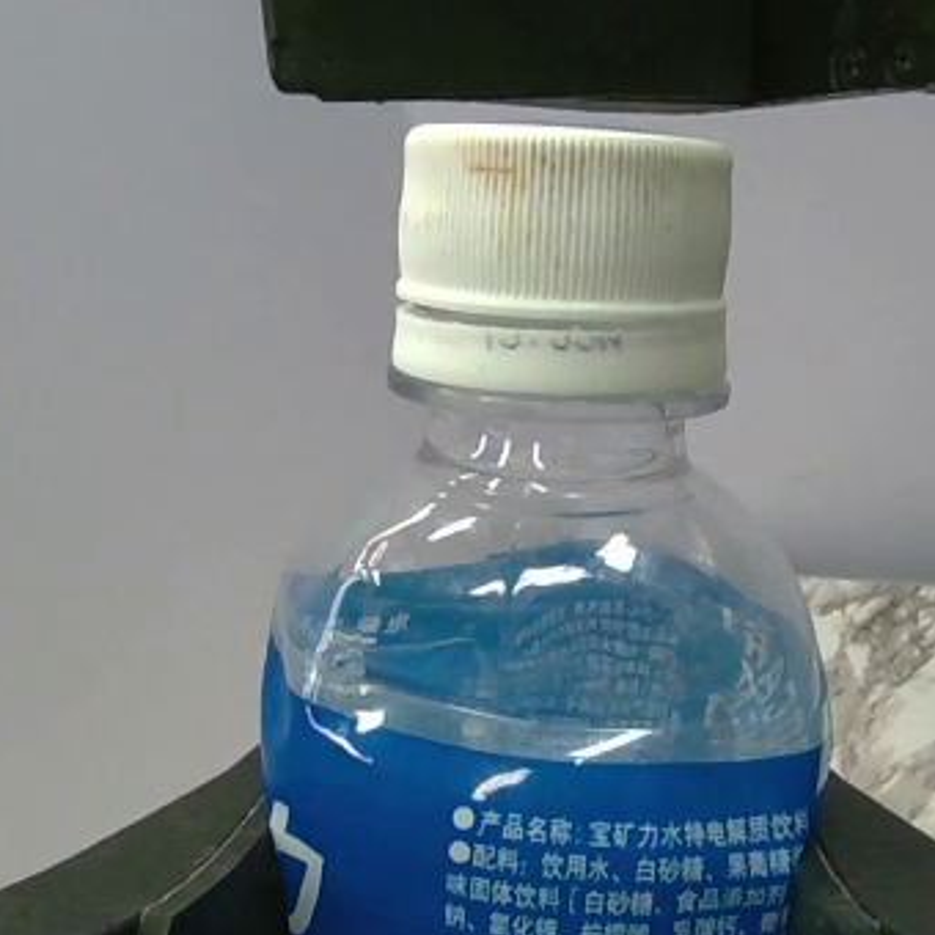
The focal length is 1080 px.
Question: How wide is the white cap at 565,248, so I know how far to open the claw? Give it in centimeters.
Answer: 2.9 centimeters

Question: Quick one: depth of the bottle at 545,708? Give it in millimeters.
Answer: 90 millimeters

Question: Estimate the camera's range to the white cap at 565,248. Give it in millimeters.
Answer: 89 millimeters

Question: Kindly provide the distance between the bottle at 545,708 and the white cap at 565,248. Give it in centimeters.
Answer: 3.8 centimeters

